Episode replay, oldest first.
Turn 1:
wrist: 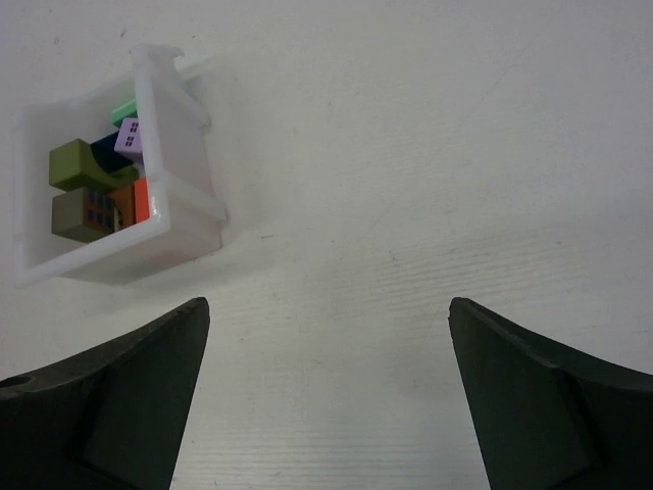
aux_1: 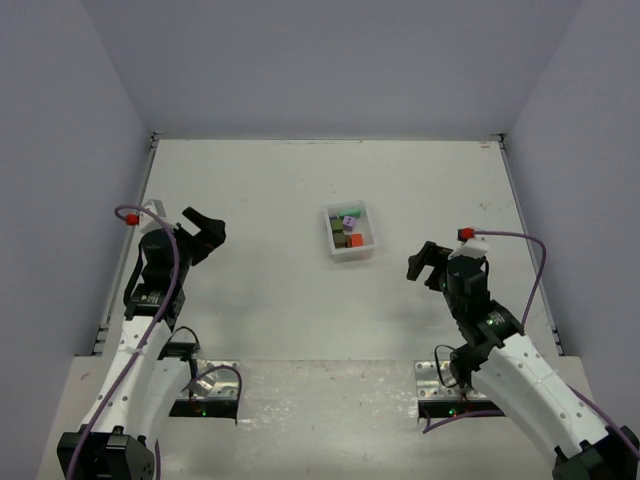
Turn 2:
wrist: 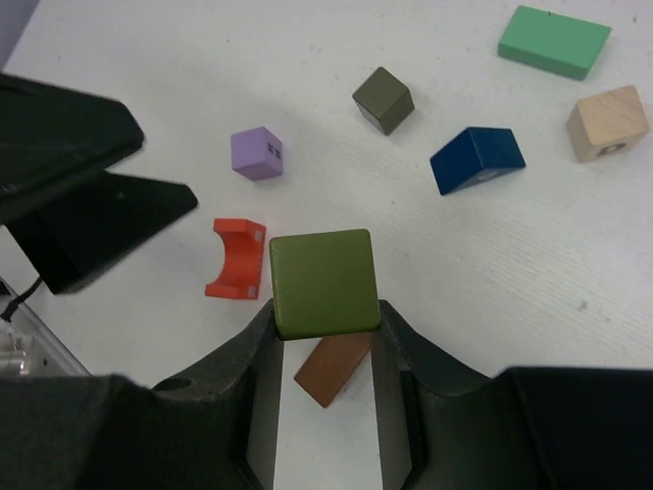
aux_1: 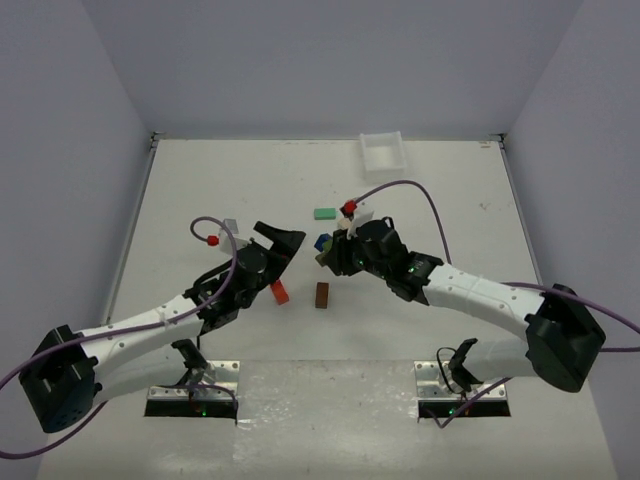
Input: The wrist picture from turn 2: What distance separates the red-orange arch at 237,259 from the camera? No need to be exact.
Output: Roughly 314 mm.
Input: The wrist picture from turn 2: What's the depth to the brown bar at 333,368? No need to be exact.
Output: Roughly 257 mm.
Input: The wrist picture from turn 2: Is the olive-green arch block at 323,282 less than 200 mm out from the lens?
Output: Yes.
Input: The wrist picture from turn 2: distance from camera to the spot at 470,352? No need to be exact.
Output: Roughly 258 mm.
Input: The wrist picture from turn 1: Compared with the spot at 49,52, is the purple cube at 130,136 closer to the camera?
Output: Yes.
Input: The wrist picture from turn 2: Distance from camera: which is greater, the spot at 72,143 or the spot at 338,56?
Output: The spot at 338,56.
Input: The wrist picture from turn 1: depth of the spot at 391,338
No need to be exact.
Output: Roughly 255 mm.
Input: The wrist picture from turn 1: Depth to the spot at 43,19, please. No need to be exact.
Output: Roughly 433 mm.
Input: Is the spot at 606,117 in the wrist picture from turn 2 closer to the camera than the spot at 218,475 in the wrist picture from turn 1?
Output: Yes.
